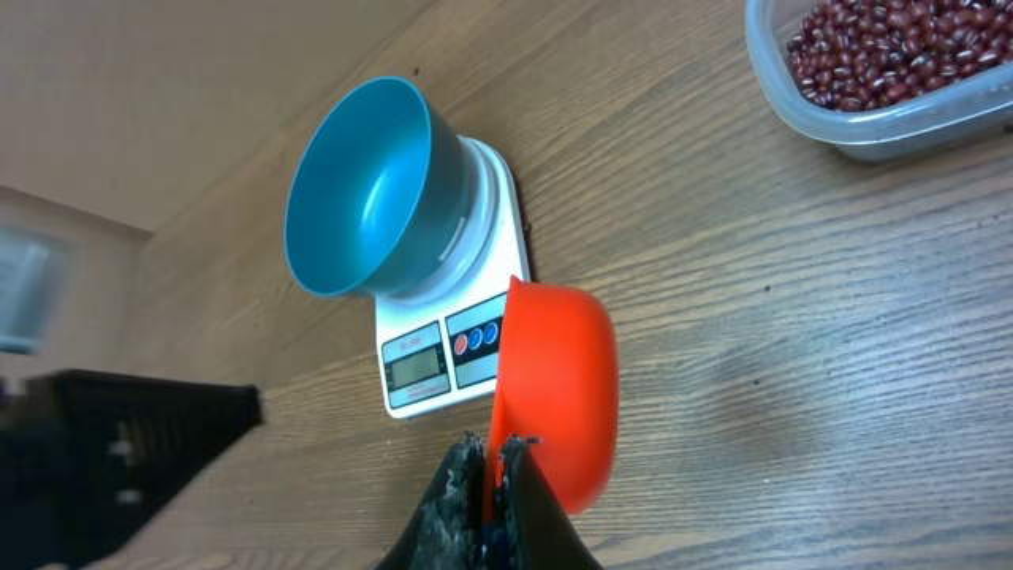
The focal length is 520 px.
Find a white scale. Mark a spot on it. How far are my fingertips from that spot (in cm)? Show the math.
Where the fingertips would meet: at (500, 471), depth ≈ 9.5 cm
White scale: at (437, 319), depth ≈ 39.6 cm
Forward = object depth - fingertip depth = 39.6 - 9.5 = 30.1 cm
Right of the fingertips ≈ -4.9 cm
Down from the fingertips ≈ -0.7 cm
Distance = sqrt(forward^2 + right^2 + down^2) = sqrt(30.1^2 + (-4.9)^2 + (-0.7)^2) = 30.5 cm
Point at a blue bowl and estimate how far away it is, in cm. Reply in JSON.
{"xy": [377, 197], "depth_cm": 44.4}
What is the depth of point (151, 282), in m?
0.880
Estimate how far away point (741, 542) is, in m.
0.257
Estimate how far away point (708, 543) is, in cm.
26.6
